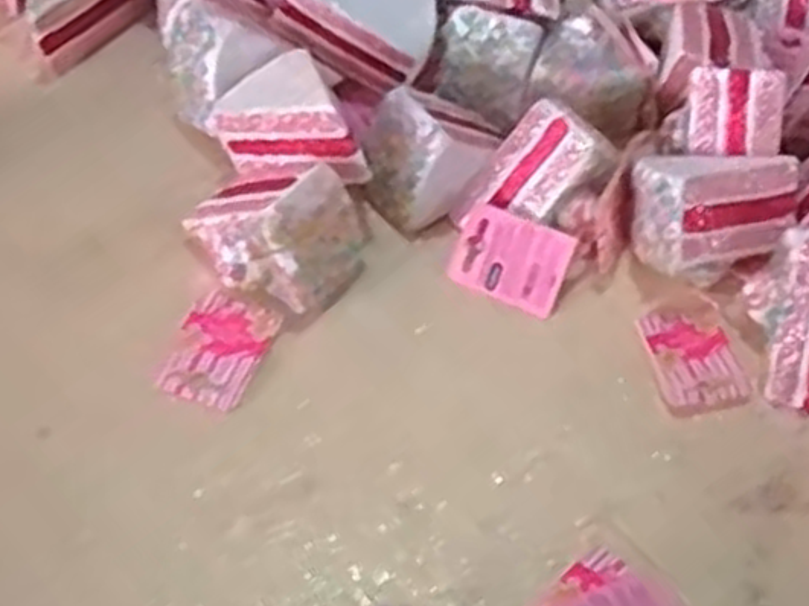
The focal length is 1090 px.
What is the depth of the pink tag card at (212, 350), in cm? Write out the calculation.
Edge pixels: (246, 298), (191, 402)
True size ≈ 6.0 cm
Apparent size = √((246 − 191)² + (402 − 298)²) = 118 px
Distance = focal length × true size / apparent size = 1090 × 6.0 / 118 = 55.4 cm
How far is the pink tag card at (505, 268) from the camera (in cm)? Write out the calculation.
Edge pixels: (457, 236), (568, 280)
True size ≈ 6.6 cm
Apparent size = √((568 − 457)² + (280 − 236)²) = 119 px
Distance = focal length × true size / apparent size = 1090 × 6.6 / 119 = 60.5 cm
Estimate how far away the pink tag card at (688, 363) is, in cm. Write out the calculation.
Edge pixels: (676, 310), (712, 412)
True size ≈ 5.8 cm
Apparent size = √((712 − 676)² + (412 − 310)²) = 108 px
Distance = focal length × true size / apparent size = 1090 × 5.8 / 108 = 58.5 cm
